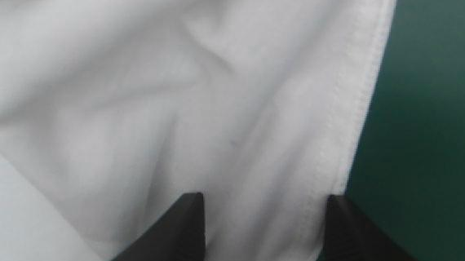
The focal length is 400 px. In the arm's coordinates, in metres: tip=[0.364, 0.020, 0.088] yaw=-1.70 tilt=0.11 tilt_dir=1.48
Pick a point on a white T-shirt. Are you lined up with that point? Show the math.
White T-shirt: at (171, 68)
Spot straight below the gripper: (267, 206)
Offset right in the image ~ -0.031 m
Offset up in the image ~ 0.043 m
Image right, in the arm's axes = (cos(yaw), sin(yaw)) = (cos(-1.70), sin(-1.70)) = (-0.129, -0.992)
Image up, in the arm's axes = (-sin(yaw), cos(yaw)) = (0.992, -0.129)
Move = offset right * image right + offset up * image up = -0.031 * (-0.129, -0.992) + 0.043 * (0.992, -0.129) = (0.047, 0.025) m
Goal = tip + move = (0.364, 0.020) + (0.047, 0.025) = (0.411, 0.045) m
Distance to move = sqrt(0.047**2 + 0.025**2) = 0.053 m
Lined up (within 0.02 m)? 0.053 >= 0.02, so no
